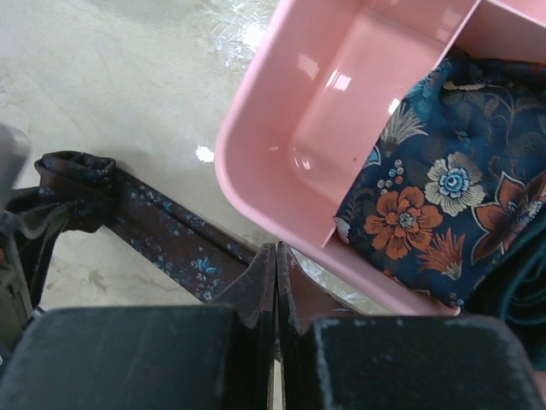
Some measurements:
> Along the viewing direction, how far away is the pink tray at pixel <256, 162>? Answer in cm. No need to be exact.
approximately 17 centimeters
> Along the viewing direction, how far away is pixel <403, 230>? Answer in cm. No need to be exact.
approximately 14 centimeters
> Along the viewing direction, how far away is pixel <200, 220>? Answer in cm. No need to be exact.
approximately 25 centimeters
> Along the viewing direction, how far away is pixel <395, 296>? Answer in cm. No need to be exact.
approximately 14 centimeters
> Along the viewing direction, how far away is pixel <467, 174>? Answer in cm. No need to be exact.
approximately 13 centimeters
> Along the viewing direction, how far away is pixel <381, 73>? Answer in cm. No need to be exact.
approximately 20 centimeters
